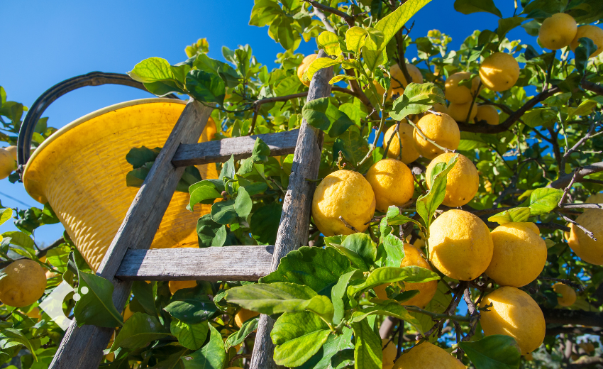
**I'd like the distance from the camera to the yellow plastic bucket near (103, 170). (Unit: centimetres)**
Depth: 68 centimetres.

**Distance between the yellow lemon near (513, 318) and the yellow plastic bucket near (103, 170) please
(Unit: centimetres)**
I get 63 centimetres.

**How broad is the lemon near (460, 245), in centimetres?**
I'd put it at 7 centimetres.

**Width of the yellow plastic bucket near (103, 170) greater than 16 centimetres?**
yes

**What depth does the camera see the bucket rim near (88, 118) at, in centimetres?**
About 66 centimetres.

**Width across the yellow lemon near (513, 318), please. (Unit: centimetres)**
8 centimetres wide.

